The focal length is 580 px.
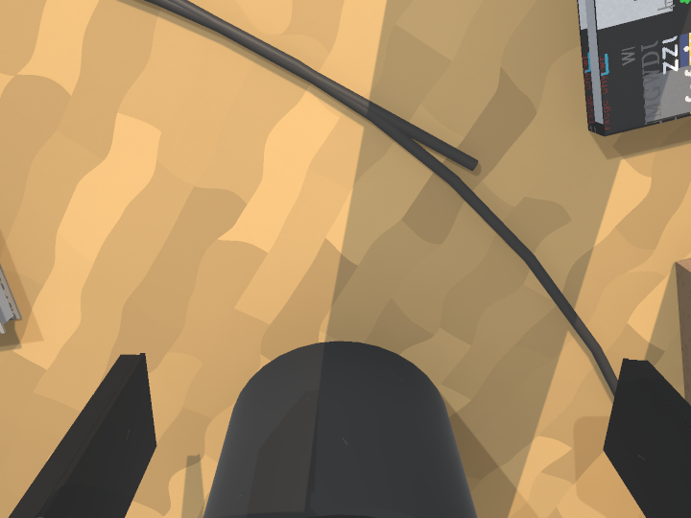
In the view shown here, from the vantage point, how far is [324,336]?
0.210 metres

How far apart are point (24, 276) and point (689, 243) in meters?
0.230

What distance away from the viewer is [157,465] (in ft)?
0.759

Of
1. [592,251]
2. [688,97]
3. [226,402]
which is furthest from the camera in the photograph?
[226,402]

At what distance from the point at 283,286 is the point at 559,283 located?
0.320 ft

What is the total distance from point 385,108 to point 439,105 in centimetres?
1.7

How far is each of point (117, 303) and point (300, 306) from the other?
0.065 meters

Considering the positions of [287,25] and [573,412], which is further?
[573,412]

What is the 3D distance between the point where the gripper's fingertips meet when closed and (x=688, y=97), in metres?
0.129

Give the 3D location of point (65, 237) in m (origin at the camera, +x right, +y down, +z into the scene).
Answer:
(-0.095, -0.007, 0.195)

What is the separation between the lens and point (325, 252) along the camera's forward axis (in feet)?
0.650

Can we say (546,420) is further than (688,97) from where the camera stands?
Yes

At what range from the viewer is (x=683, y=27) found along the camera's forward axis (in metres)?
0.161

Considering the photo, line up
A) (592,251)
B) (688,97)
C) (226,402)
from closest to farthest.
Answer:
(688,97), (592,251), (226,402)

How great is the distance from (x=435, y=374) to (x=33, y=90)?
166mm

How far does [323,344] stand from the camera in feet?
0.687

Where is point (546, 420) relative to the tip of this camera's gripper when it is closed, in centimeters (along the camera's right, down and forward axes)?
(7.1, 3.3, 10.5)

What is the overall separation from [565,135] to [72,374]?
19.4 cm

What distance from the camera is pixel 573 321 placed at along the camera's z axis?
0.205 meters

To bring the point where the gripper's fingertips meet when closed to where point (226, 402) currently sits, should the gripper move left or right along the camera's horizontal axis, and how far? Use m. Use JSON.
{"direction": "left", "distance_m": 0.053}

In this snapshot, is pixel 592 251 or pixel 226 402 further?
pixel 226 402

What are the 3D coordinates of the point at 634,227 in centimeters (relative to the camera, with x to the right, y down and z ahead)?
(9.9, -1.1, 19.6)

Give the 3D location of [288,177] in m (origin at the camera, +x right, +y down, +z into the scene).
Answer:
(-0.019, -0.027, 0.188)

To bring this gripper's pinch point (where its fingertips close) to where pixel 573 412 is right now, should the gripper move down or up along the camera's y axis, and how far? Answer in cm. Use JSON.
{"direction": "down", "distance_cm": 3.0}

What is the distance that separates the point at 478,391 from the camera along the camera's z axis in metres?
0.220

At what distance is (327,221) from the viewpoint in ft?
0.637

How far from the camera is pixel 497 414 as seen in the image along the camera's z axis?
22.4 centimetres
